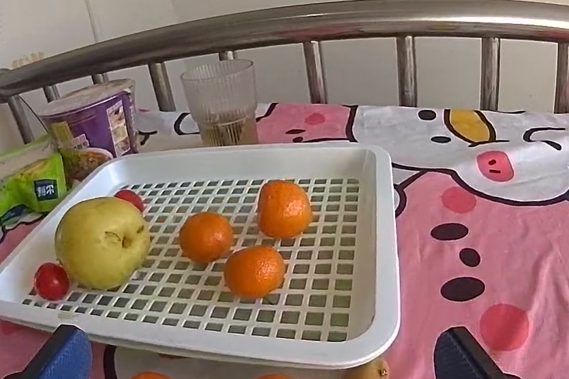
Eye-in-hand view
Suppose you tipped the photo onto its side so its top edge faced right. Which of the tangerine at (286, 213) or the red tomato at (51, 281) would sit nearer the left edge?
the red tomato

To slide the tangerine at (286, 213) away from the red tomato at (51, 281), which way do I push it, right or left, from the camera's view?
right

If a card slides sideways across the lens and the tangerine at (286, 213) is still visible after the red tomato at (51, 281) is hidden, which side did the card come from, left or right?
left

A curtain is raised over the photo from its bottom edge. Which of the red tomato at (51, 281) or the tangerine at (286, 213) gets covered first?
the red tomato

